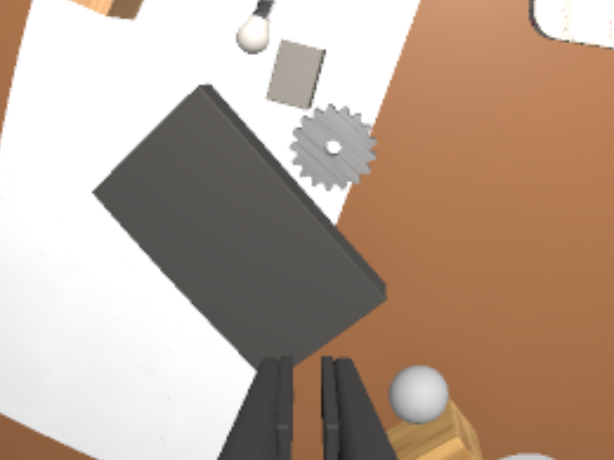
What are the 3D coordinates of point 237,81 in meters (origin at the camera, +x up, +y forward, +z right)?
(0.090, 0.344, -0.042)

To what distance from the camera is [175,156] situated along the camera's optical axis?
33.3cm

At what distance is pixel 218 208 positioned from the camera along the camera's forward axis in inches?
13.38

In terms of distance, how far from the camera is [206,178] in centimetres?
33.5

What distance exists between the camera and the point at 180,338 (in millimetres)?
398

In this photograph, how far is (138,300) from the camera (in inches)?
15.50

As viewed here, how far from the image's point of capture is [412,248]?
36.3 centimetres

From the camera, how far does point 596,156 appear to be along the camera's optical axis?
0.333 m

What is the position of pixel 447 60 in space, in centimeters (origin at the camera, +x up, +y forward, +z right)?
(10.1, 32.8, 8.3)

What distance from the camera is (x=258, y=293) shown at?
0.353 meters
